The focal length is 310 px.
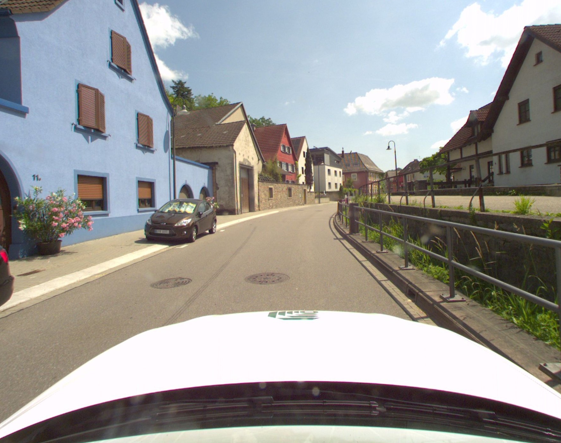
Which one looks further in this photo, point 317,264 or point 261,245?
point 261,245

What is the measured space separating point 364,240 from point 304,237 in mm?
2771

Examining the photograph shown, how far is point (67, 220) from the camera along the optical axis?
341 inches

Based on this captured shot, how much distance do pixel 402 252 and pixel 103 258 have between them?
7.20 metres

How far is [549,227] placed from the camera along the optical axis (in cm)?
384

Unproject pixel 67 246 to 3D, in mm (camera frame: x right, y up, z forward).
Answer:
(-6688, -754, 10050)

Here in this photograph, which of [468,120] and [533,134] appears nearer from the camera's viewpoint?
[533,134]

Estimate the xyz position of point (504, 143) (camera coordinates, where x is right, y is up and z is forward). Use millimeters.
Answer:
(14716, 5062, 19477)

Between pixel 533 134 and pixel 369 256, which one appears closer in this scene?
pixel 369 256

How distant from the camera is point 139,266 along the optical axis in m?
7.15

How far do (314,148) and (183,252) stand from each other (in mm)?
60929

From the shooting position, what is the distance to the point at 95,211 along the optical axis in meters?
11.5

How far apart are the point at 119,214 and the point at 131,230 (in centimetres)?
105

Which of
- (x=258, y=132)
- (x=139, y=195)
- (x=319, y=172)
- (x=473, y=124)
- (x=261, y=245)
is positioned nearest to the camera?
(x=261, y=245)

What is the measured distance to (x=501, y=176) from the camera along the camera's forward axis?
2005 centimetres

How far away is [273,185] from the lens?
33.7 m

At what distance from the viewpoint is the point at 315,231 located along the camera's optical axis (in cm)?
1331

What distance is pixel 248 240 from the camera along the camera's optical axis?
11.1 m

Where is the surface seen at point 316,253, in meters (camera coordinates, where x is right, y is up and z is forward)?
(0.96, -0.83, 8.18)

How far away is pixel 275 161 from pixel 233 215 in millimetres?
18429

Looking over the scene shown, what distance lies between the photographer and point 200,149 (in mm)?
24700

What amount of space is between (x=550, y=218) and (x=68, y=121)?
12.4 meters

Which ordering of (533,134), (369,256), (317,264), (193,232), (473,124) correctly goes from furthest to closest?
1. (473,124)
2. (533,134)
3. (193,232)
4. (369,256)
5. (317,264)
